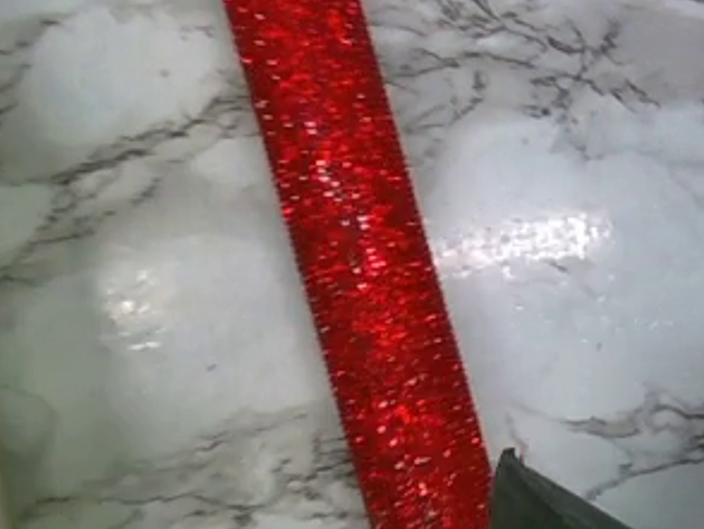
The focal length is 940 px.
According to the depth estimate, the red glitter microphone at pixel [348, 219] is 0.265 m from the camera.
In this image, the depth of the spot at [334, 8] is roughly 0.268 m.
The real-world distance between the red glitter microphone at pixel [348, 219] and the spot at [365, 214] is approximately 0.005 m.
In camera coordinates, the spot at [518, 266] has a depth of 0.300 m.
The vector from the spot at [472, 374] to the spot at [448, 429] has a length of 0.038 m.
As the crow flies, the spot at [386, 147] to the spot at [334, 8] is 0.041 m.
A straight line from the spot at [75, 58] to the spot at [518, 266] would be 0.156 m long.
